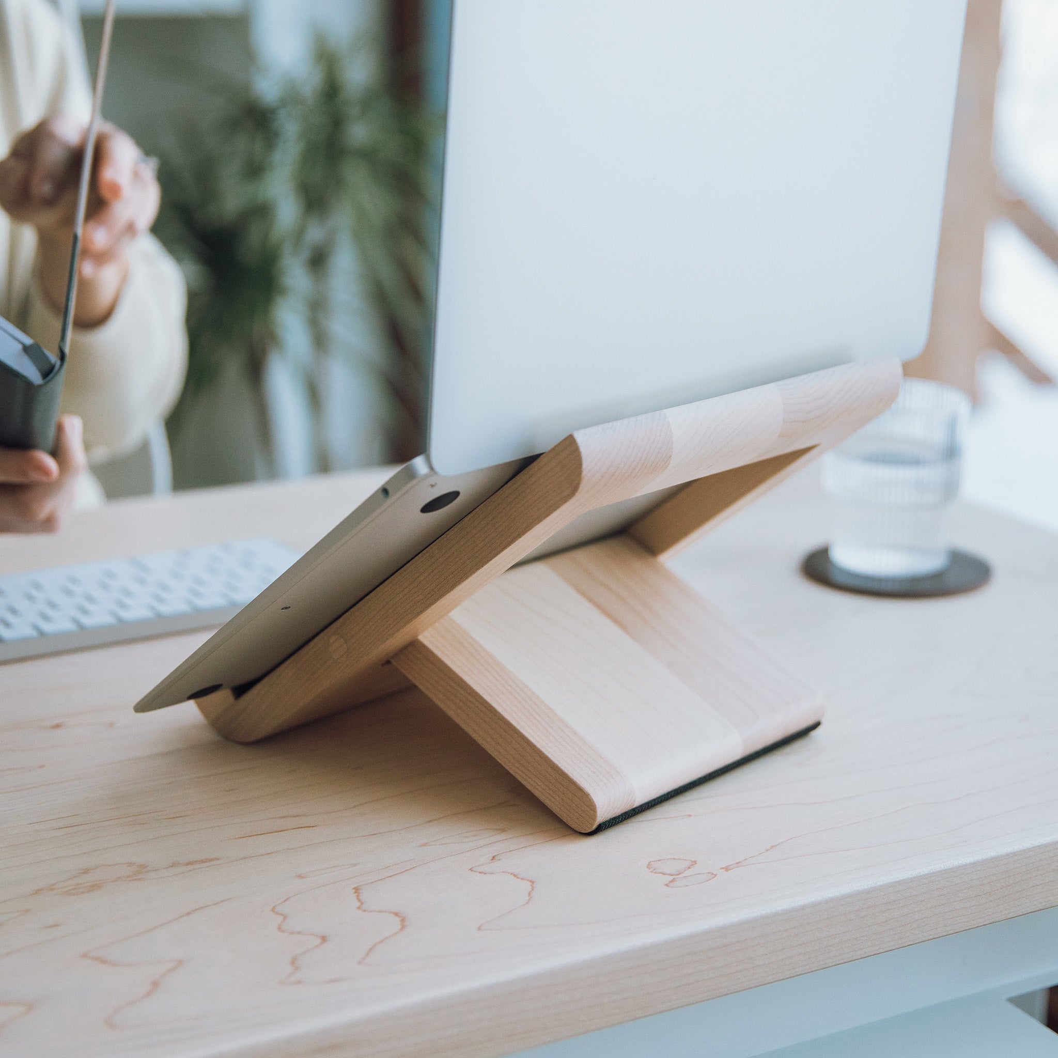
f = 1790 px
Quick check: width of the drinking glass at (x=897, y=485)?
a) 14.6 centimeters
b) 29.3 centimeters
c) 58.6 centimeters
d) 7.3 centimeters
d) 7.3 centimeters
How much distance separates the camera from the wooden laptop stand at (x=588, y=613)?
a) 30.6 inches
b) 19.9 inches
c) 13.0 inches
a) 30.6 inches
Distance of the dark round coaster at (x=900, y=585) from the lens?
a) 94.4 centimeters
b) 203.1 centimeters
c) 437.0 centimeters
a) 94.4 centimeters
